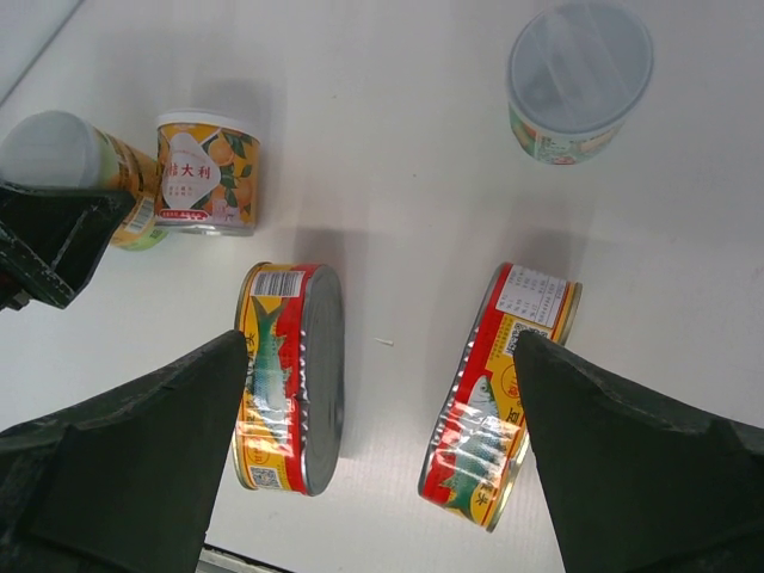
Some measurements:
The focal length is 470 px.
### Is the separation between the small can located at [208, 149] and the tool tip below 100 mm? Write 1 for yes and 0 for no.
0

